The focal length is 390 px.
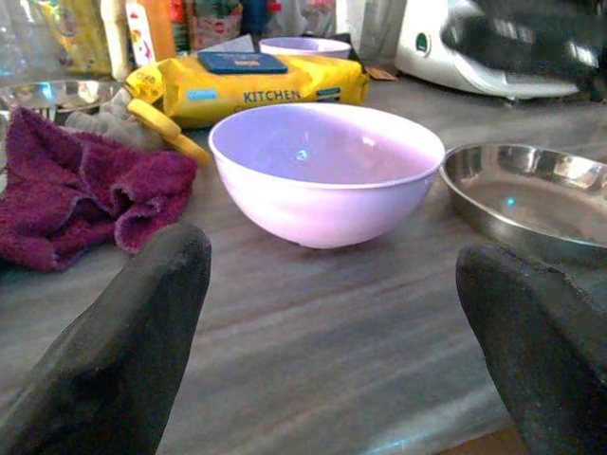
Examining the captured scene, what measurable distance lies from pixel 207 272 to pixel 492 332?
0.07m

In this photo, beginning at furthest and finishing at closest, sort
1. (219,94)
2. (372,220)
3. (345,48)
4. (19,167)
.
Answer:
(345,48), (219,94), (19,167), (372,220)

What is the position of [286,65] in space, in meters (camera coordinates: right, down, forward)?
(-0.021, -0.177, 0.422)

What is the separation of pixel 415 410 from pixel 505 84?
20.10 inches

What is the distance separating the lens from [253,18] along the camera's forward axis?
0.58 metres

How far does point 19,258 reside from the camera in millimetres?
193

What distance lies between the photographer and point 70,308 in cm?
18.0

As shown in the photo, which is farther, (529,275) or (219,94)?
(219,94)

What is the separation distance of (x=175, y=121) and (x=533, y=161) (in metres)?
0.31

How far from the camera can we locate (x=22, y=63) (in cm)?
50.3

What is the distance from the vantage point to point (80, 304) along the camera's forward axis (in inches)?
7.17

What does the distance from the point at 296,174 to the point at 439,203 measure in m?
0.11

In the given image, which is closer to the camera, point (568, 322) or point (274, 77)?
point (568, 322)

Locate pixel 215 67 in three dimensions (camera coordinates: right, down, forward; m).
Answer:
(-0.089, -0.156, 0.374)

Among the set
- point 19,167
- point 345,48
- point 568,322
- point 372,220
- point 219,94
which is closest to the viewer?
point 568,322

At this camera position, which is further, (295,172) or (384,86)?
(384,86)

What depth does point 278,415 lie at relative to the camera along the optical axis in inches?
5.55

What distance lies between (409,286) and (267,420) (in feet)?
0.34

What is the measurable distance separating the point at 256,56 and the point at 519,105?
0.38m

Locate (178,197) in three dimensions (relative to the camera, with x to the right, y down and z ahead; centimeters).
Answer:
(-8.2, -1.9, 24.8)

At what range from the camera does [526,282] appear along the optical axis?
0.240ft

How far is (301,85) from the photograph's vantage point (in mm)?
396

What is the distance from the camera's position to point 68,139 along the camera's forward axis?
23.6cm
